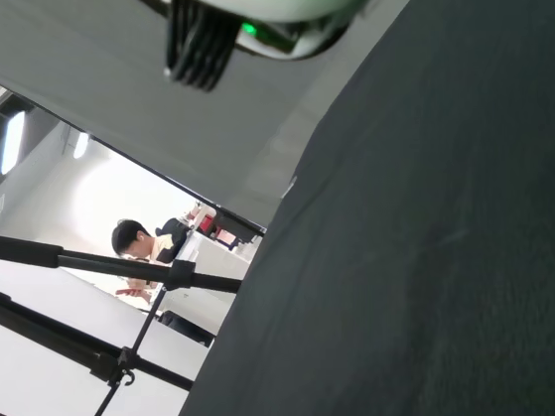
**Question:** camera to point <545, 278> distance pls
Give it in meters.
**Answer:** 0.182 m

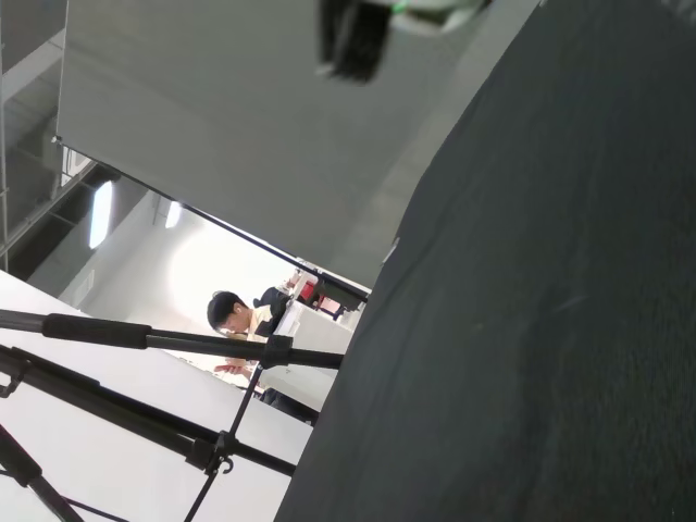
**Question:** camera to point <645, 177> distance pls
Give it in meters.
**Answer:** 0.244 m

